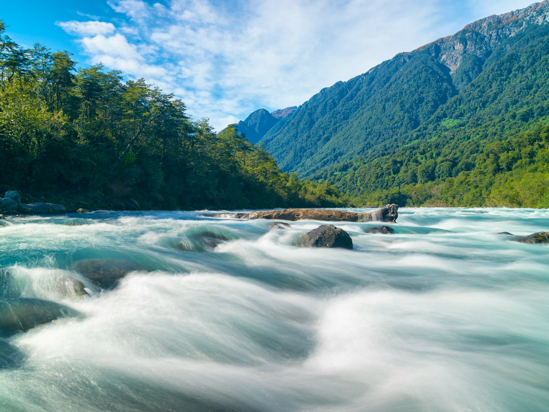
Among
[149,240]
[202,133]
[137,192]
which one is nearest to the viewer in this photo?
[149,240]

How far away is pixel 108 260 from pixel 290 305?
4573 mm

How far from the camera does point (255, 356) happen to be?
151 inches

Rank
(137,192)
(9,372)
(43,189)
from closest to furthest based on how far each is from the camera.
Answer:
1. (9,372)
2. (43,189)
3. (137,192)

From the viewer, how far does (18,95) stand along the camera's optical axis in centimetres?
2179

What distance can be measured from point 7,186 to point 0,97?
6.82 m

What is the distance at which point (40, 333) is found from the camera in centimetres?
377

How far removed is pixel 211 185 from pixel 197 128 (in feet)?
39.5

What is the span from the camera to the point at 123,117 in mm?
32973

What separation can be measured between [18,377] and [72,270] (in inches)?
150

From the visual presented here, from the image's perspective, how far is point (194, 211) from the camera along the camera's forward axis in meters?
33.4

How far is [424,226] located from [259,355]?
18.1 m

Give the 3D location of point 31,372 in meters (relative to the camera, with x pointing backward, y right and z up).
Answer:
(-2.90, -2.42, -1.65)

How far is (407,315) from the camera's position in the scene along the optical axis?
5.05 metres

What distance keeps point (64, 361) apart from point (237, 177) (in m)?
51.2

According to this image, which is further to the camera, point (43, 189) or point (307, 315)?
point (43, 189)

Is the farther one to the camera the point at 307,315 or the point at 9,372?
the point at 307,315

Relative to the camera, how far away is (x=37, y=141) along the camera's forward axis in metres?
21.3

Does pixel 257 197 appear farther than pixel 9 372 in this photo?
Yes

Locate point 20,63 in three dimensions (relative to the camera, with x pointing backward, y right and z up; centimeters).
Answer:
(-2769, -2399, 1350)

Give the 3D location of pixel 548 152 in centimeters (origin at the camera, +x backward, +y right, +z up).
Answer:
(-7054, 6996, 1374)

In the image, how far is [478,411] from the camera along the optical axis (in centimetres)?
269

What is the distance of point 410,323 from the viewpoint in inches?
187
